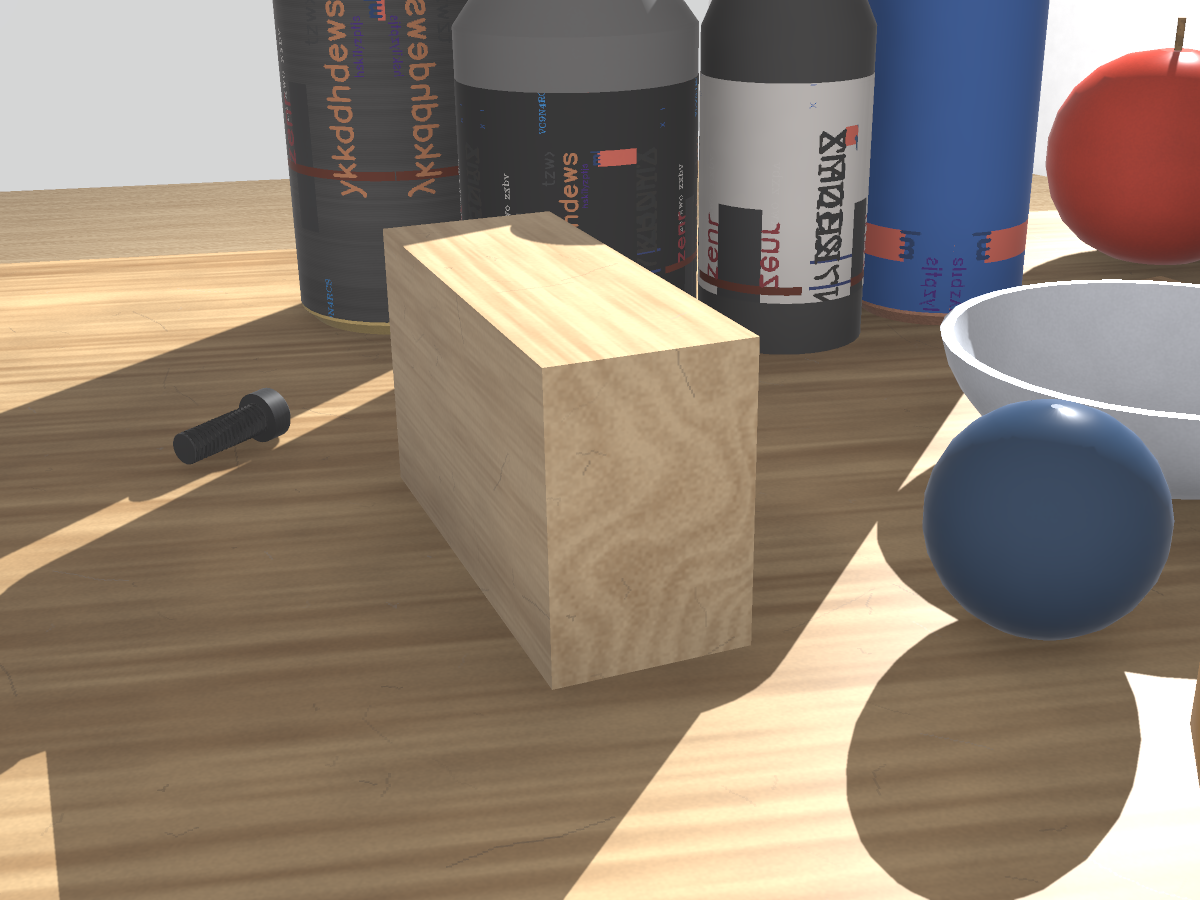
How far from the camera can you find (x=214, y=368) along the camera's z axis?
1.348 ft

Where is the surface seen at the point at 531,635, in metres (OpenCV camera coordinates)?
(-0.012, 0.033, 0.257)

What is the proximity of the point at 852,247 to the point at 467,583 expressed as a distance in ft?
0.58

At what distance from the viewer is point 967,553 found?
249 mm

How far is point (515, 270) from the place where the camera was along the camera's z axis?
28.2cm

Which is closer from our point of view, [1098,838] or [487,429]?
[1098,838]

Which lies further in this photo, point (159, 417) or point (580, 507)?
point (159, 417)

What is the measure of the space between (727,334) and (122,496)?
0.519 ft

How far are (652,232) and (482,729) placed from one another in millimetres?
173

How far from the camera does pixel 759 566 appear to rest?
293mm

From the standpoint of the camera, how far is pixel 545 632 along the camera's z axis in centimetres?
24.9

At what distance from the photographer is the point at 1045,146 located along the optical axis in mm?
4603

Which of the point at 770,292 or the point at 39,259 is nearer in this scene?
the point at 770,292

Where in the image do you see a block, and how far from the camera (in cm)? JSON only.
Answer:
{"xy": [577, 440], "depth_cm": 23.5}

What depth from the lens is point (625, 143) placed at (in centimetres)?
36.3

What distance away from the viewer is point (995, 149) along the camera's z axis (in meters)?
0.41

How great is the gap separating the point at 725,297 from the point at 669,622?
0.18 metres

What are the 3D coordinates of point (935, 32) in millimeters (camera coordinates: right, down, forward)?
(93, -115, 404)
